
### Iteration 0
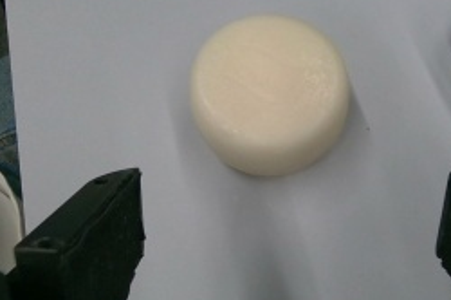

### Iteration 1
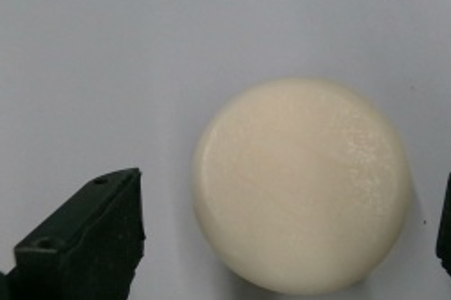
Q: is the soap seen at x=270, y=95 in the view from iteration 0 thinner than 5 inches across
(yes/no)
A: Yes
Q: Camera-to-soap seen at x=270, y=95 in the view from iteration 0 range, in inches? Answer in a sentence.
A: I'd estimate 5.9 inches.
